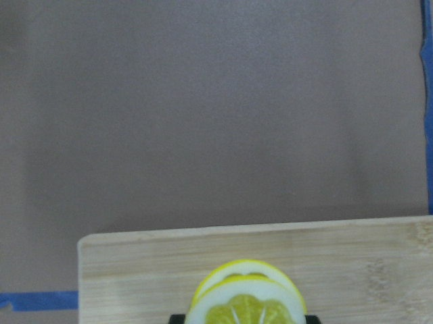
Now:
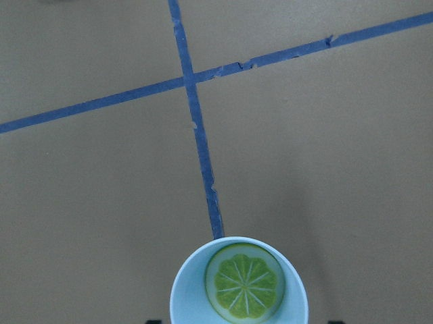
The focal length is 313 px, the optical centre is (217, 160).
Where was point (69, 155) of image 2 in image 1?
out of view
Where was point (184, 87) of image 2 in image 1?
out of view
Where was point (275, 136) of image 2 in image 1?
out of view
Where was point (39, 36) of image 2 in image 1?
out of view
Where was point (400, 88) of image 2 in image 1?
out of view
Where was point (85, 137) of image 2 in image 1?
out of view
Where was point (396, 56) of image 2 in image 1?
out of view
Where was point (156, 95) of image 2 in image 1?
out of view
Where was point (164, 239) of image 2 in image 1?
out of view
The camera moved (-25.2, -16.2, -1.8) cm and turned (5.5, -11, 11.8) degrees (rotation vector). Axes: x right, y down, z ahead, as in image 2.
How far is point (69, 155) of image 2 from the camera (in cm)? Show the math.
In image 1: out of view, so can't triangulate
Estimated depth ≈ 29.7 cm
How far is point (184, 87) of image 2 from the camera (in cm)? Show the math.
In image 1: out of view, so can't triangulate
Estimated depth ≈ 28.9 cm
